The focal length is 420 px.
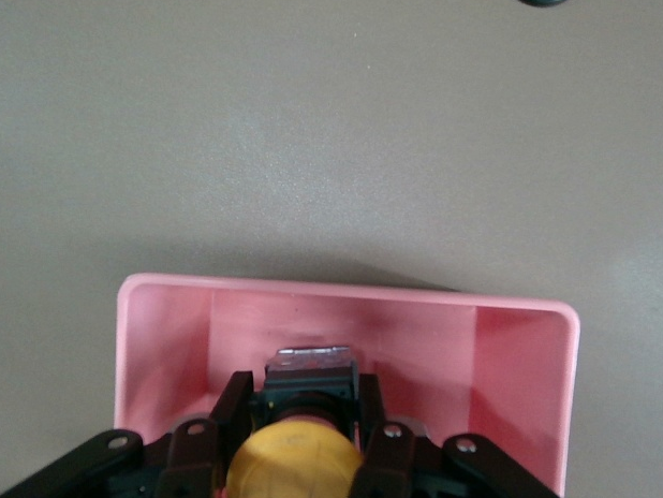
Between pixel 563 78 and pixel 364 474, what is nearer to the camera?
pixel 364 474

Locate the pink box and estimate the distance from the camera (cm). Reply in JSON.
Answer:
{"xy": [343, 292], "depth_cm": 13.4}

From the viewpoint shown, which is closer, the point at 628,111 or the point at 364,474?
the point at 364,474

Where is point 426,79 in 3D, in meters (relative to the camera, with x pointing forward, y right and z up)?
(0.193, 0.045, 0.079)

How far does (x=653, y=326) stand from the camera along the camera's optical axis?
0.196 metres

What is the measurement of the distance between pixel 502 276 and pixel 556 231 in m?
0.033

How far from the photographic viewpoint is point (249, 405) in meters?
0.148

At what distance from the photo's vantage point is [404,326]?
19.7cm

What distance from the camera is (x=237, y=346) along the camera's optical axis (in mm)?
198

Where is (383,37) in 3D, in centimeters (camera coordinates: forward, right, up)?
(19.3, 2.4, 9.9)

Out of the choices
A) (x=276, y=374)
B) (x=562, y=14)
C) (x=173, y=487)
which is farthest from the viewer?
(x=562, y=14)

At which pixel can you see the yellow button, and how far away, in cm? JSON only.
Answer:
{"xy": [295, 472], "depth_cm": 10.9}

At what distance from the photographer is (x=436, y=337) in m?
0.197

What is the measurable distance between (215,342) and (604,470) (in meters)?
0.199

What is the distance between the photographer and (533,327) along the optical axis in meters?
0.151

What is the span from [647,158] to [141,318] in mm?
229

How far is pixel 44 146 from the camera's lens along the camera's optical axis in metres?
0.197

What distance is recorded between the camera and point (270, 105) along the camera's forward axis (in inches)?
7.68

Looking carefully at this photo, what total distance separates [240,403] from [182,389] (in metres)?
0.046
